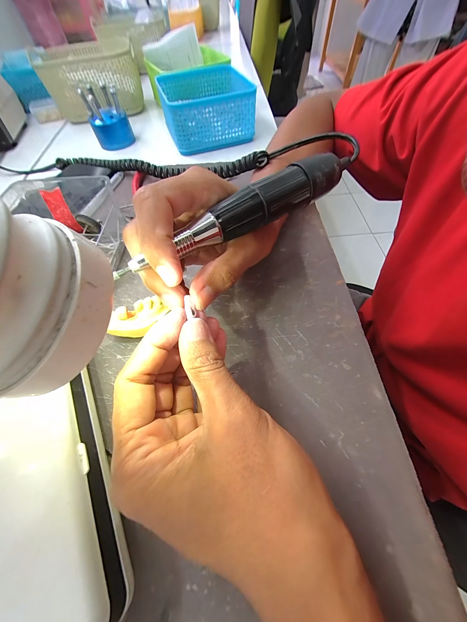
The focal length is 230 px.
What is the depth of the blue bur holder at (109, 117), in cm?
36.7
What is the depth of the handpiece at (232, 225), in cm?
13.9
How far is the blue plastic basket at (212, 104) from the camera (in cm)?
37.2
